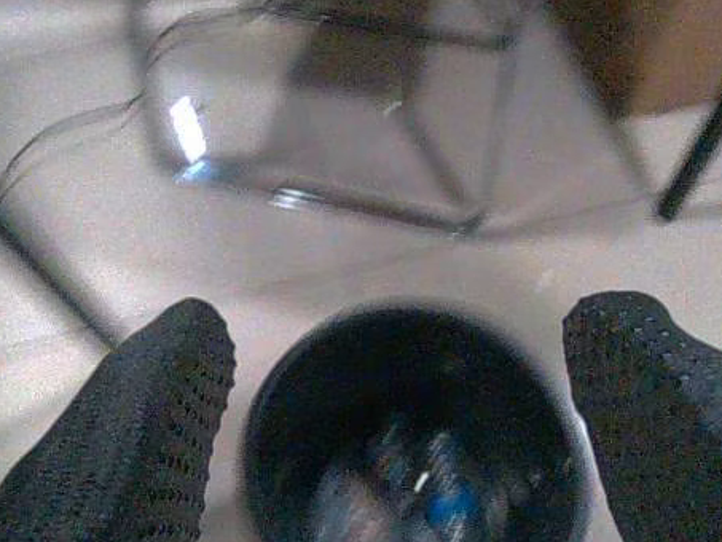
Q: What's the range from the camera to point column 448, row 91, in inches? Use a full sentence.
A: The distance between the lens and point column 448, row 91 is 37.3 inches.
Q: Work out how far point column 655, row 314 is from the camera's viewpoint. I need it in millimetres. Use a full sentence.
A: Looking through the camera, point column 655, row 314 is about 89 millimetres away.
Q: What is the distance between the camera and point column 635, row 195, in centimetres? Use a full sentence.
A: From the viewpoint of this photo, point column 635, row 195 is 86.2 centimetres away.
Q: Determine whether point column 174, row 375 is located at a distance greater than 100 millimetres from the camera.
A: no
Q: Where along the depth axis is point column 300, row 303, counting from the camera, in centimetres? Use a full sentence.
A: From the lens, point column 300, row 303 is about 80.1 centimetres away.
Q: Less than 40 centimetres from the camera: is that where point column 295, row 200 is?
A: no
